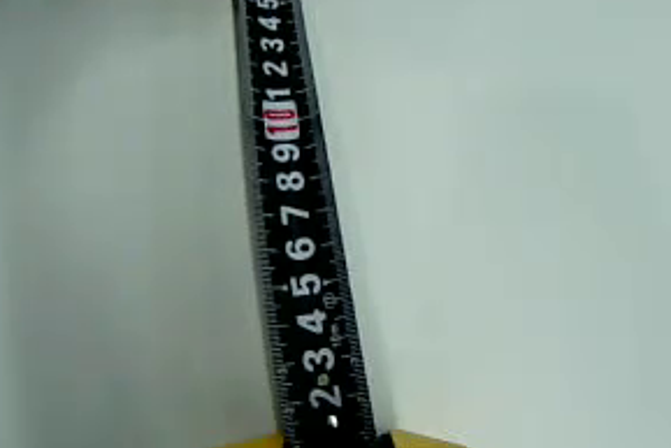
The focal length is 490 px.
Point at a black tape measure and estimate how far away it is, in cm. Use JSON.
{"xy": [323, 407], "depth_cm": 11.0}
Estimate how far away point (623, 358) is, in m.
0.129
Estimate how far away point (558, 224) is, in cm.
14.3
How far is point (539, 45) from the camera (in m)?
0.164
